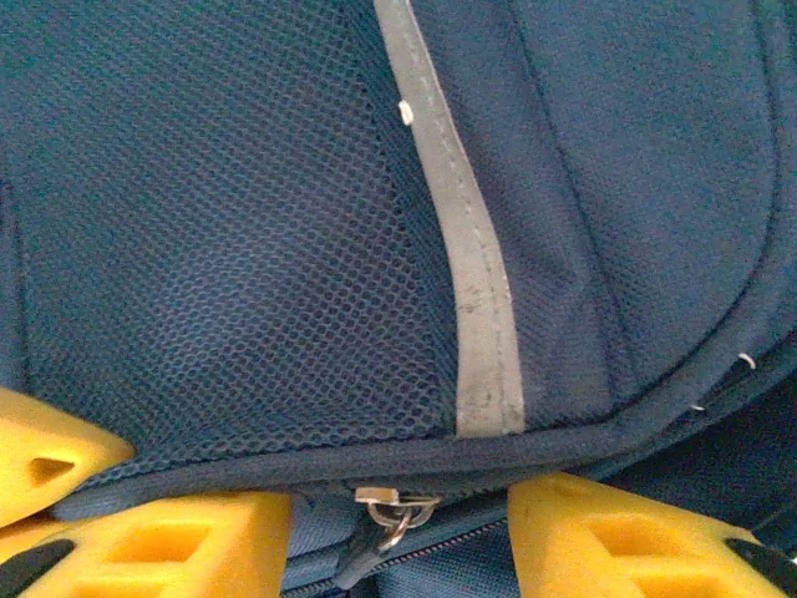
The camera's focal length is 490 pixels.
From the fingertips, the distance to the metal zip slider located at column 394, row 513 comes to 8 mm.
